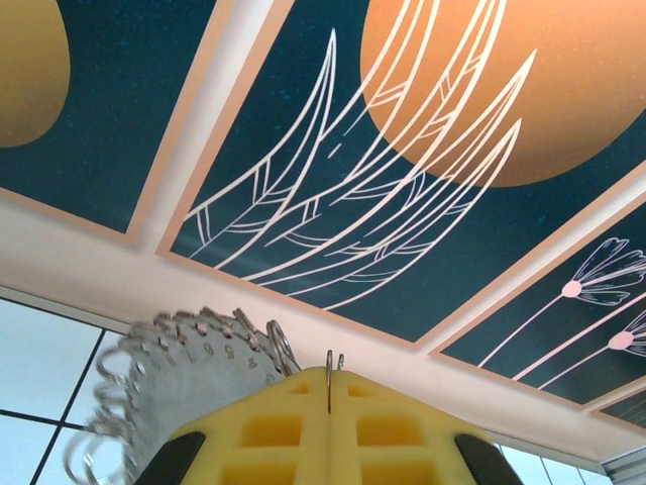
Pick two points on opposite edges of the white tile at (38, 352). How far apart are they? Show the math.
Real span ≈ 9.4 cm
Endpoints: (21, 412), (50, 315)
Span in pixels = √((50 − 21)² + (412 − 315)²) = 101 px
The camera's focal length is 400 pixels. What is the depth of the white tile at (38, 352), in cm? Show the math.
Distance = focal length × real span / span in pixels = 400 × 9.4 / 101 = 37.2 cm
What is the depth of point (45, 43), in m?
0.260
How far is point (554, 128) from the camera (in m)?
0.312
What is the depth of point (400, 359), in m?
0.514
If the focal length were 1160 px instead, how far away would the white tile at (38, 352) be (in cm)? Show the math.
Distance = focal length × real span / span in pixels = 1160 × 9.4 / 101 = 108.0 cm
